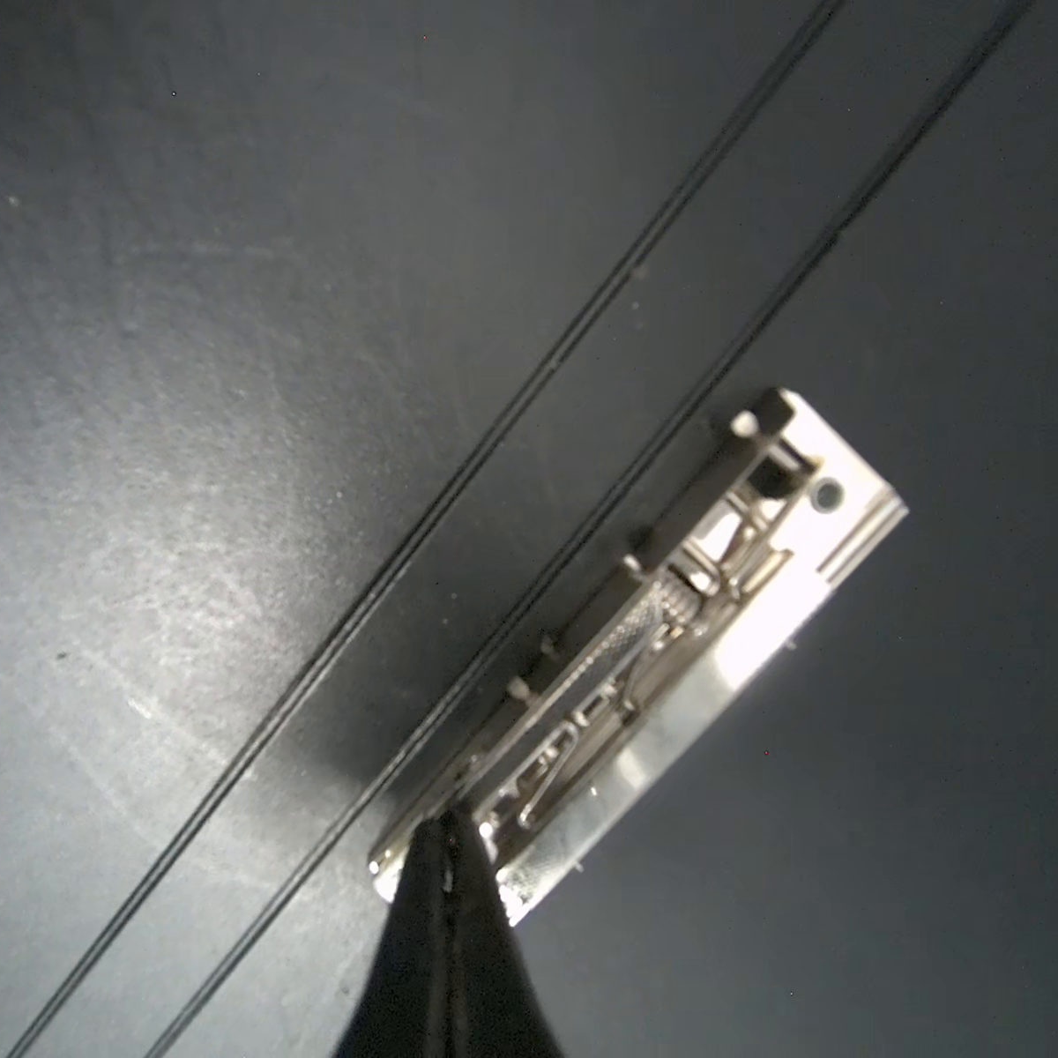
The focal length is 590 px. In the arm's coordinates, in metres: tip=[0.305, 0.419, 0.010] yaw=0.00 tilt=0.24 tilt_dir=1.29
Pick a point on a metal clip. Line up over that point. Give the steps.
Metal clip: pixel (789, 509)
Going straight down, the gripper lands at: (441, 821)
Offset right in the image ~ 0.052 m
Offset up in the image ~ 0.051 m
Image right, in the arm's axes = (cos(yaw), sin(yaw)) = (cos(0.00), sin(0.00)) = (1.000, 0.000)
Image up, in the arm's axes = (-sin(yaw), cos(yaw)) = (0.000, 1.000)
Move = offset right * image right + offset up * image up = 0.052 * (1.000, 0.000) + 0.051 * (0.000, 1.000) = (0.052, 0.051) m
New position = tip + move = (0.305, 0.419) + (0.052, 0.051) = (0.357, 0.470) m
Length of the move = sqrt(0.052**2 + 0.051**2) = 0.073 m
Already lined up (within 0.02 m)? 0.073 >= 0.02, so no
